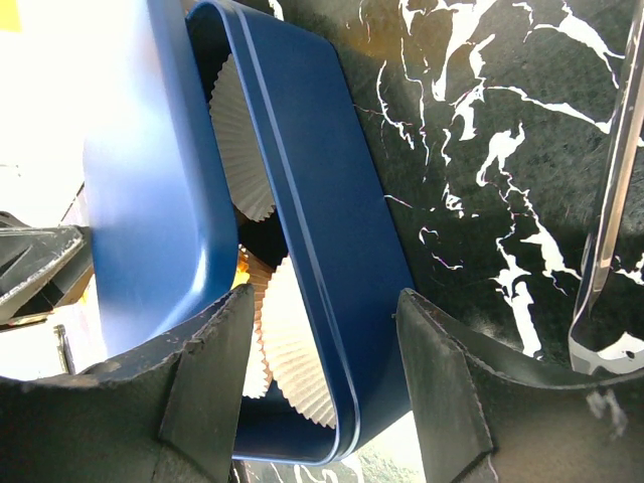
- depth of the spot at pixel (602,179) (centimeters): 11.8
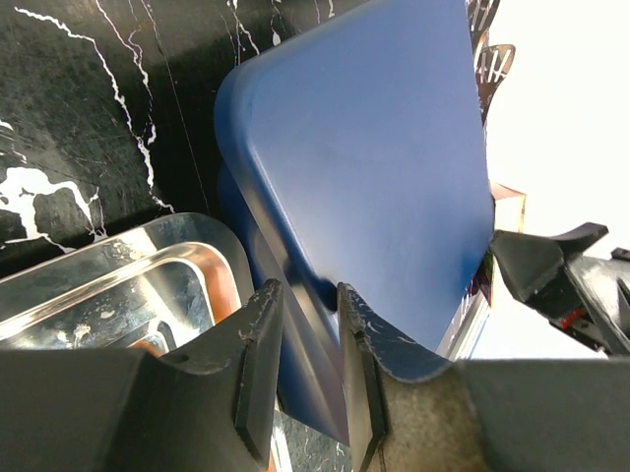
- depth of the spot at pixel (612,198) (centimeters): 54.9
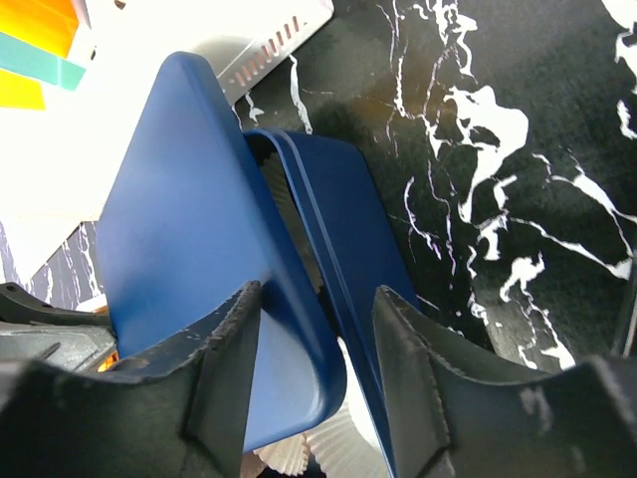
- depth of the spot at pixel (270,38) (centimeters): 21.1
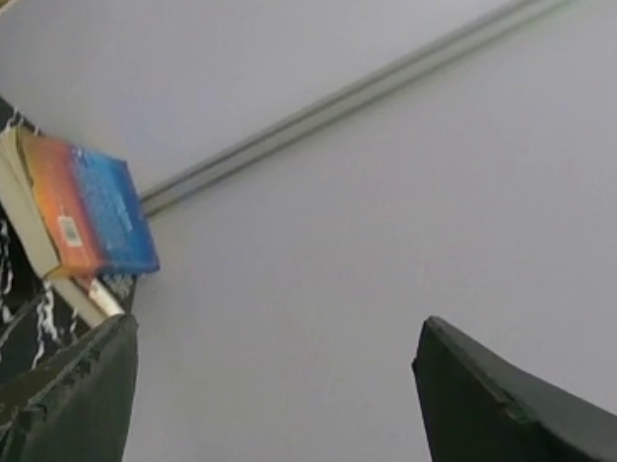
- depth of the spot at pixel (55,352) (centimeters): 59.3
